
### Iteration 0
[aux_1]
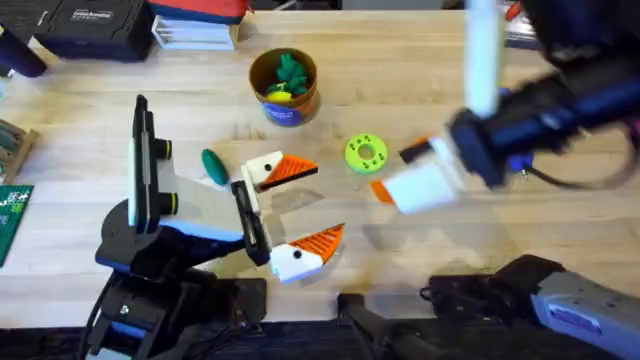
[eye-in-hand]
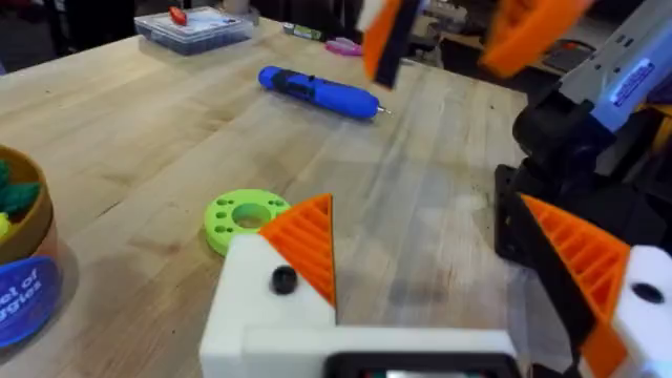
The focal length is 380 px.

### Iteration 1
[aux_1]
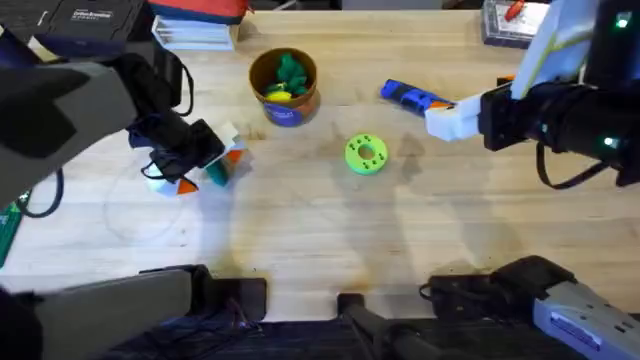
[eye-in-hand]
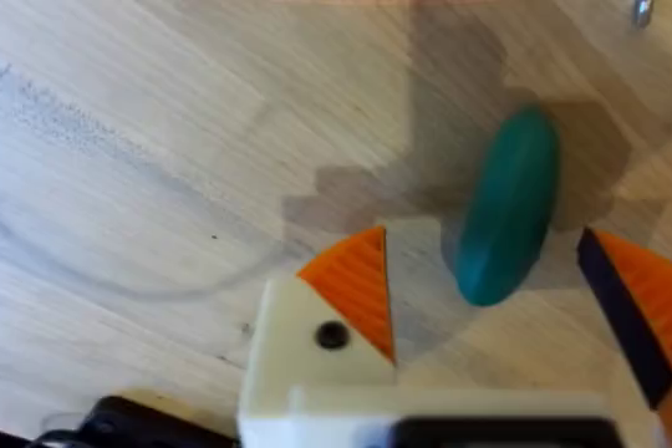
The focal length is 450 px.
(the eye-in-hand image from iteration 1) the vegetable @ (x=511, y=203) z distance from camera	169 millimeters
